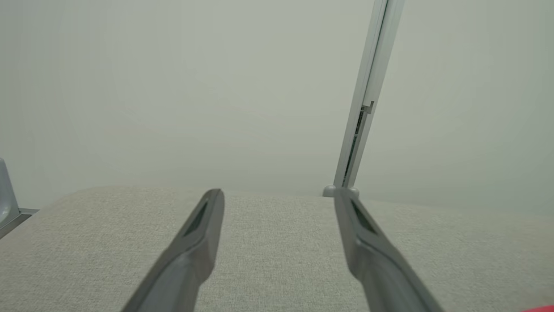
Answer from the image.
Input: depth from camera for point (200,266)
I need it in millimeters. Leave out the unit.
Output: 76
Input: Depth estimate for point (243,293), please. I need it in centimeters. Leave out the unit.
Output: 25.8
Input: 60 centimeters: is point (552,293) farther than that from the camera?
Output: No
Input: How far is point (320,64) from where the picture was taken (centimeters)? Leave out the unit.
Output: 72.3
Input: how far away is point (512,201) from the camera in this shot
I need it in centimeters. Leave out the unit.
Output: 89.5
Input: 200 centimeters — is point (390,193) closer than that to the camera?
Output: Yes
